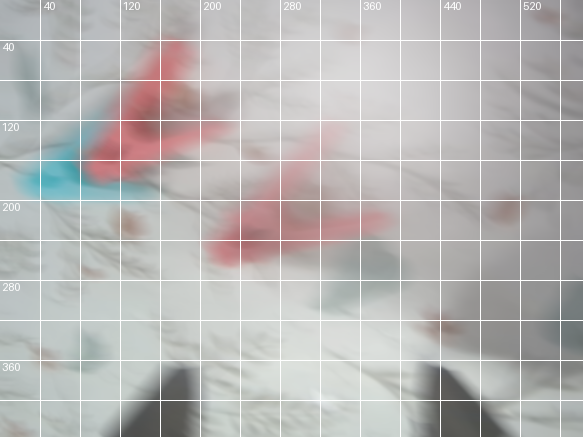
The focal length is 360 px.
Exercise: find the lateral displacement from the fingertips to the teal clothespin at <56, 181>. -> Left 3.6 inches
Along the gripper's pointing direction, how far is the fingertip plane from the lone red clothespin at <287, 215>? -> Roughly 1.3 inches
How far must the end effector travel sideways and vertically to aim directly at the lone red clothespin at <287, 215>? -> Left 0.3 inches, then up 1.2 inches
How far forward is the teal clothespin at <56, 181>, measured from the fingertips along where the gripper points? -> Roughly 2.2 inches
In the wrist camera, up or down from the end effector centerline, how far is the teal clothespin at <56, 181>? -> Up 1.2 inches
